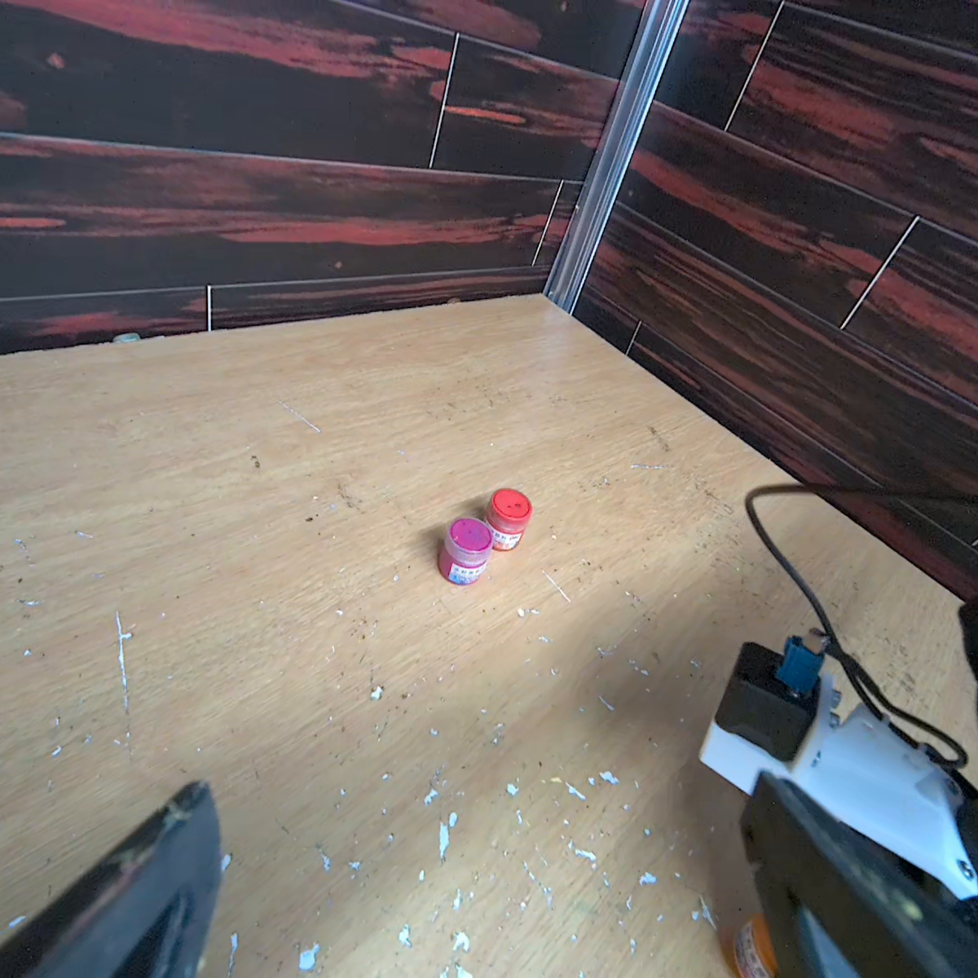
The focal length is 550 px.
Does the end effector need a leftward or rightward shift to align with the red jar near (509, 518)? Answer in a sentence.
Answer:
From the hand's current position, the red jar near (509, 518) is to the right.
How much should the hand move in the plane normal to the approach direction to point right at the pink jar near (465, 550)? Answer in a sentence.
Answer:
To center the pink jar near (465, 550) on the tool axis, the gripper moves 0.7 cm left and 10.8 cm down.
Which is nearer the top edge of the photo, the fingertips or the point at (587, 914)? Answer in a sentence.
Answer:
The fingertips are nearer the top of the photo than the point at (587, 914).
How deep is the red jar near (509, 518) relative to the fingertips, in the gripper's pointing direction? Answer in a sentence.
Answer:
Projected onto the approach axis, the distance from the fingertips to the red jar near (509, 518) comes to 28.9 cm.
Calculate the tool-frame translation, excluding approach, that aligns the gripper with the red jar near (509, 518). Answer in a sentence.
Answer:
The alignment correction needed for the red jar near (509, 518) in the end effector's frame is 2.4 cm right and 10.8 cm down.
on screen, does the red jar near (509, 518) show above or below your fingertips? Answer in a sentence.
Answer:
The red jar near (509, 518) appears above the fingertips in the image.
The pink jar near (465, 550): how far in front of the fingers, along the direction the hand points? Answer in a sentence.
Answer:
The along-axis distance from the fingertips to the pink jar near (465, 550) works out to 24.8 cm.
